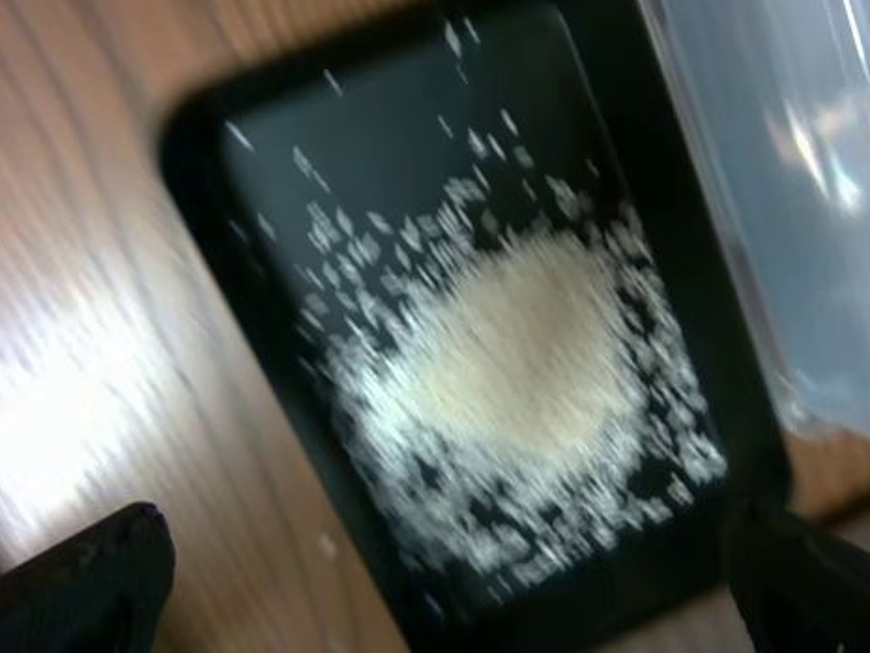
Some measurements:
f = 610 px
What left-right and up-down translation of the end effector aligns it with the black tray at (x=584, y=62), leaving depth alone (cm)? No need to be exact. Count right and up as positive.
[6, 6]
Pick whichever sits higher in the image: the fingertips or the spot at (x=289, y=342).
The spot at (x=289, y=342)
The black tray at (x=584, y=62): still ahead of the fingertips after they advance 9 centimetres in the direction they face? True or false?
True
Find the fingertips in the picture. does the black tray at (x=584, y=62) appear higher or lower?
Higher
